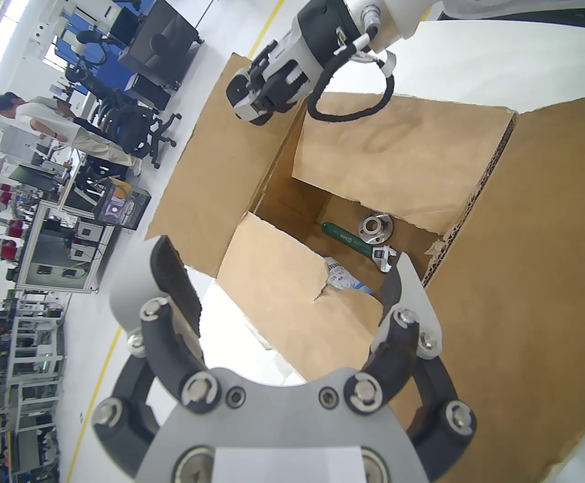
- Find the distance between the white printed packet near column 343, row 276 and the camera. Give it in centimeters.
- I'd say 32.1 centimeters.
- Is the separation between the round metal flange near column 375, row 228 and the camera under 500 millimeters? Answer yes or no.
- Yes
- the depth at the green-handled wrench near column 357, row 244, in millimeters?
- That's 373 millimeters.
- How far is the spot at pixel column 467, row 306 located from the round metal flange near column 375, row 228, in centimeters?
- roughly 21.0 centimeters
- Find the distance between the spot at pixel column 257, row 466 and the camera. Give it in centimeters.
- Its depth is about 4.5 centimeters.
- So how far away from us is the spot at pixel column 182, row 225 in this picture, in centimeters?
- Roughly 32.6 centimeters from the viewpoint.
